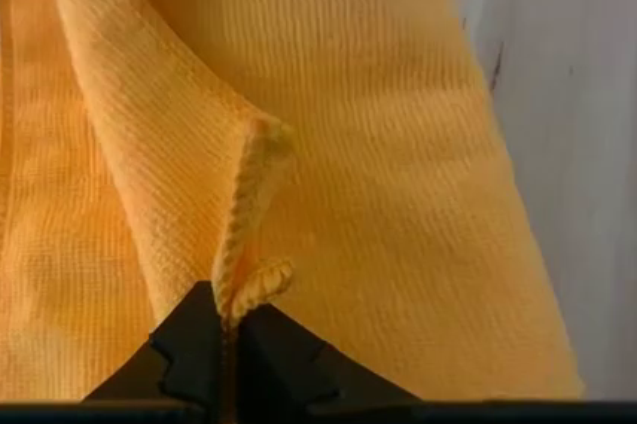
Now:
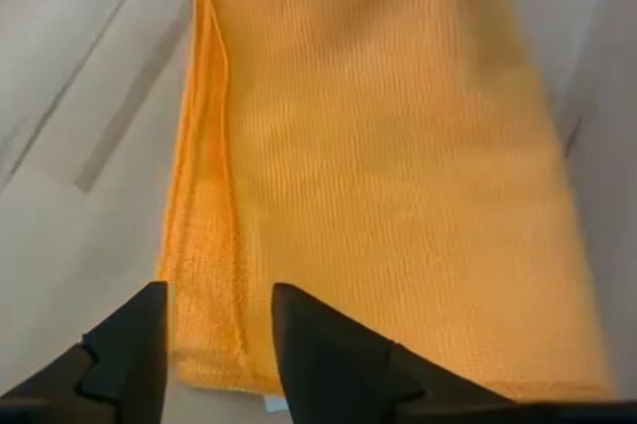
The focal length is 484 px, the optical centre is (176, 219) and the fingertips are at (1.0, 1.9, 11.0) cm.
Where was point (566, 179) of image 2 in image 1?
[495, 120]
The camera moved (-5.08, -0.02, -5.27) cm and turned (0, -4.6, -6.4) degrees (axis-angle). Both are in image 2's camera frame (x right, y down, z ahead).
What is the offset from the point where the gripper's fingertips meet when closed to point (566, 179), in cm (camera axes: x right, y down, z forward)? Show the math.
In image 1: (495, 120)
Lens distortion: too large to triangulate
Depth by eye ~ 18.6 cm
Right of the camera ~ 15.2 cm
Down from the camera ~ -1.6 cm
Offset = (right, down, depth) - fingertips = (15.2, -1.6, 18.6) - (1.0, 1.9, 11.0) = (14.2, -3.5, 7.6) cm
Would closing now pinch that exact spot? no
